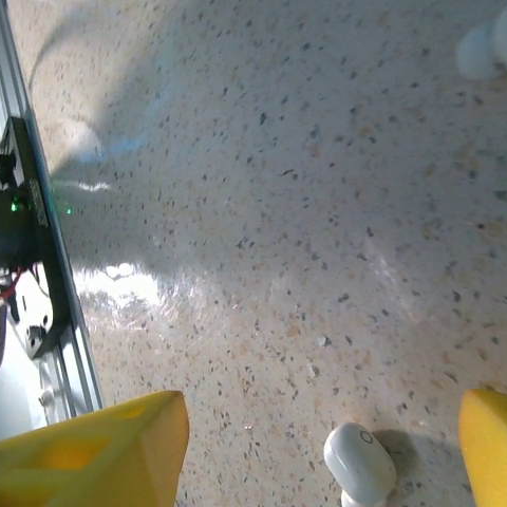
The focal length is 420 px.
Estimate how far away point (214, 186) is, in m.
0.17
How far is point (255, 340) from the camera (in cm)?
15.3
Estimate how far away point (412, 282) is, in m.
0.11
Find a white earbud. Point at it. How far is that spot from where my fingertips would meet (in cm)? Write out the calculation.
Where the fingertips would meet: at (322, 411), depth ≈ 9.3 cm
White earbud: at (360, 464), depth ≈ 11.4 cm
Ahead = object depth - fingertip depth = 11.4 - 9.3 = 2.1 cm
Right of the fingertips ≈ 1.1 cm
Down from the fingertips ≈ 2.3 cm
Straight-line distance = sqrt(ahead^2 + right^2 + down^2) = sqrt(2.1^2 + 1.1^2 + 2.3^2) = 3.3 cm
